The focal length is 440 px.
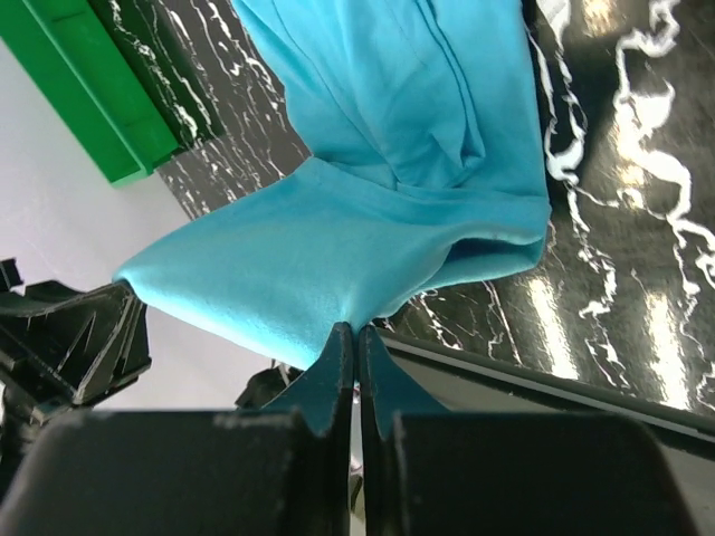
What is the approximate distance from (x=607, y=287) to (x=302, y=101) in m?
0.235

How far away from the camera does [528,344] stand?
13.55 inches

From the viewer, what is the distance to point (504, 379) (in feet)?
1.312

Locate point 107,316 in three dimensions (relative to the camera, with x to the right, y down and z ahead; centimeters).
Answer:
(-15.8, 2.7, 26.9)

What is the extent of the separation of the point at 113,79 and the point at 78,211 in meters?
0.278

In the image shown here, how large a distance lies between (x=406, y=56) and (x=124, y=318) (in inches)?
8.93

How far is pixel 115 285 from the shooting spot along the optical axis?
0.865 feet

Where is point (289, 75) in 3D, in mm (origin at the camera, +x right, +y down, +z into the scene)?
(-51, -139, 306)

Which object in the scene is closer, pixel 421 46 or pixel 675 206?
pixel 675 206

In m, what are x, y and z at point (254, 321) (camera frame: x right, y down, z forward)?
(-0.049, 0.022, 0.199)

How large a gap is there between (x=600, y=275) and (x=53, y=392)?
1.150 feet

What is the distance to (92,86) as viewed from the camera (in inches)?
19.73

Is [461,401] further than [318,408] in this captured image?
Yes

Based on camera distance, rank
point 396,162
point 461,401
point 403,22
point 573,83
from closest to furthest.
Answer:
point 573,83, point 403,22, point 396,162, point 461,401

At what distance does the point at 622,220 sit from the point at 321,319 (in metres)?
0.169

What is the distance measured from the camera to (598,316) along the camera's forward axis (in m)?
0.279

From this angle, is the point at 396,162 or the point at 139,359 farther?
the point at 139,359

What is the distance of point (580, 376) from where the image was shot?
326mm

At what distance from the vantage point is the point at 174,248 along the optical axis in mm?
261

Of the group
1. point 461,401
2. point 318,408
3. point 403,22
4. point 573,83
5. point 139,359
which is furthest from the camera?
point 461,401

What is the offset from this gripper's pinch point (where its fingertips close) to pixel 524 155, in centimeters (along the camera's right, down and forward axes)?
(8.9, -8.3, 8.6)

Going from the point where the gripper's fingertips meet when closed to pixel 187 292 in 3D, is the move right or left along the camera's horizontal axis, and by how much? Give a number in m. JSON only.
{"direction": "left", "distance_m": 0.092}

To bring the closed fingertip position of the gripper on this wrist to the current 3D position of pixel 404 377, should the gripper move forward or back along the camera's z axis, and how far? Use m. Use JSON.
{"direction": "back", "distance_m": 0.055}

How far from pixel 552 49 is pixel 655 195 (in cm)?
8.6

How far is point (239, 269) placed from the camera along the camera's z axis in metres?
0.220

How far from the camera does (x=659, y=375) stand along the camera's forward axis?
0.900 ft

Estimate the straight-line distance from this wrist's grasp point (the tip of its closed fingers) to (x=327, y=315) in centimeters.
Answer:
2.7
